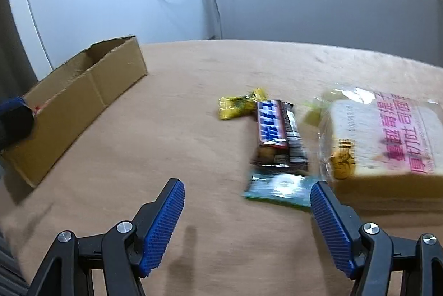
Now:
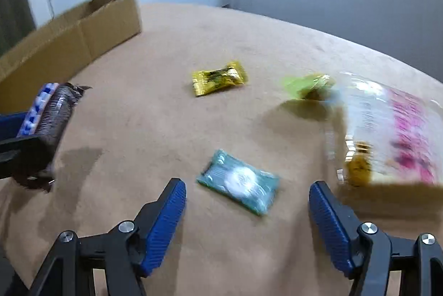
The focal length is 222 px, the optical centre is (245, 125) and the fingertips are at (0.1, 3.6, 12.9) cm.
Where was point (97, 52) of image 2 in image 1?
[109, 98]
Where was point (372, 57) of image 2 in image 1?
[366, 57]
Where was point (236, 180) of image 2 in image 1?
[278, 187]
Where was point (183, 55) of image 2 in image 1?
[198, 89]
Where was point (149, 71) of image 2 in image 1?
[169, 108]
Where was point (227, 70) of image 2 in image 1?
[251, 96]
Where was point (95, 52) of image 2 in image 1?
[108, 98]
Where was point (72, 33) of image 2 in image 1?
[84, 81]
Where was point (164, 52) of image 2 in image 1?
[178, 88]
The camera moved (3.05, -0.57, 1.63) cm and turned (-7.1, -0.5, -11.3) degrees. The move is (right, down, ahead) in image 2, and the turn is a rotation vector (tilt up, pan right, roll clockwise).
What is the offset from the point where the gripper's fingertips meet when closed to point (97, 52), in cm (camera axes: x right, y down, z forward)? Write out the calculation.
Same point in image 1: (109, 98)
Lens distortion: too large to triangulate
Depth by eye ≈ 24.1 cm
Right of the camera ≈ -20.3 cm
Down from the camera ≈ -10.0 cm
Offset = (right, down, depth) - fingertips = (-20.3, -10.0, 24.1) - (0.1, 3.6, 12.9) = (-20.4, -13.6, 11.2) cm
Is that point where the fingertips would close? no
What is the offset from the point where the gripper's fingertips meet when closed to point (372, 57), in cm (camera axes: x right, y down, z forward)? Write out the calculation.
Same point in image 1: (366, 57)
Lens distortion: too large to triangulate
Depth by eye ≈ 25.3 cm
Right of the camera ≈ 17.1 cm
Down from the camera ≈ -9.2 cm
Offset = (right, down, depth) - fingertips = (17.1, -9.2, 25.3) - (0.1, 3.6, 12.9) = (17.0, -12.8, 12.4) cm
Is that point where the fingertips would close? no
